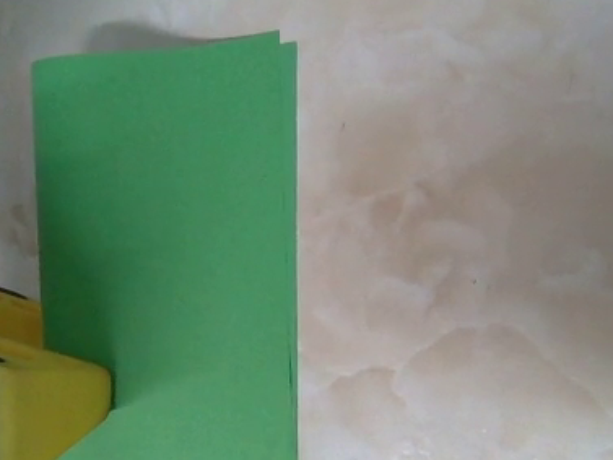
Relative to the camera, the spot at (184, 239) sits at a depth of 18.4 centimetres.
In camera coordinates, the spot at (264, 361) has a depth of 17.0 centimetres.
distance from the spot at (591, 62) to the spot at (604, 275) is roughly 4.0 centimetres
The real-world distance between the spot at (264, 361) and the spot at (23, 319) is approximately 9.7 centimetres.
